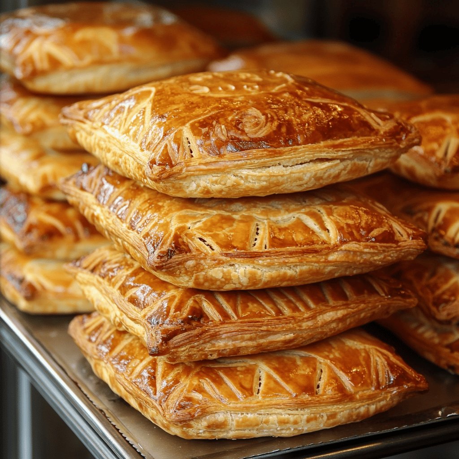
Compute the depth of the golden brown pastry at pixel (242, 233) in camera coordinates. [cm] 47.6 centimetres from the camera.
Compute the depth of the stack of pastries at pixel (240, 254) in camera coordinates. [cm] 46.9 centimetres from the camera.
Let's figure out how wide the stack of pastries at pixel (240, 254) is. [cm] Maybe 16.2 centimetres.
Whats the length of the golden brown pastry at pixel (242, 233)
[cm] 15.3 centimetres, roughly.
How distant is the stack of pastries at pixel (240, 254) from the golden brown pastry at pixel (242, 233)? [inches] Roughly 0.5 inches in a straight line.
